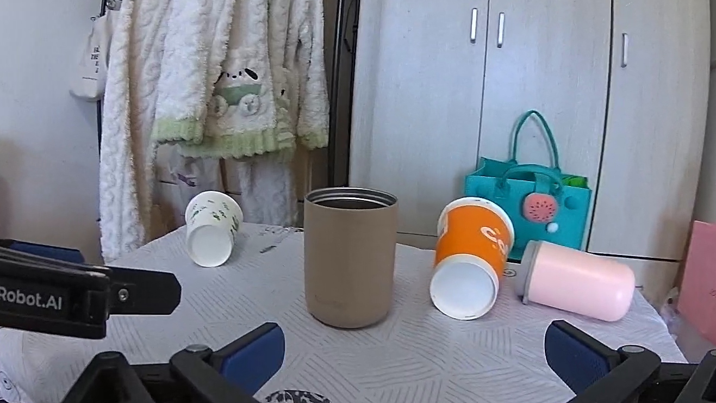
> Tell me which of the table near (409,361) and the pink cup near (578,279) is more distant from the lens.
The pink cup.
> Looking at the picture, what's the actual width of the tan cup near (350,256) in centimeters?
The tan cup near (350,256): about 7.2 cm.
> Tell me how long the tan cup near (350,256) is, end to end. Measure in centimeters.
My estimate is 11.8 cm.
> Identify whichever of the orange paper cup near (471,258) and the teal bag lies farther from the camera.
It would be the teal bag.
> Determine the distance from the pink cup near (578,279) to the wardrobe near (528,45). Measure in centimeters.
About 83.4 cm.
